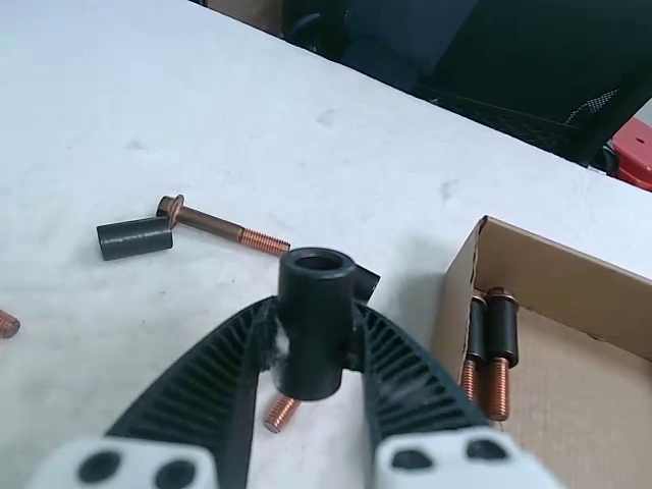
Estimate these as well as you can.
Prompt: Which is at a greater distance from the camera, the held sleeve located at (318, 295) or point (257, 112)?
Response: point (257, 112)

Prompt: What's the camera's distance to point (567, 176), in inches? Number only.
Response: 16.4

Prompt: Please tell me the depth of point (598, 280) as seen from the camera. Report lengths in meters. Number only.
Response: 0.252

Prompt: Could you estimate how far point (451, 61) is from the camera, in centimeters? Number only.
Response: 60.7

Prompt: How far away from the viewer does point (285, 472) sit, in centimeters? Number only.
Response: 20.0

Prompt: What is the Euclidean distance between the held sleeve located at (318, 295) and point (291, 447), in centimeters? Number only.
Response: 11.6

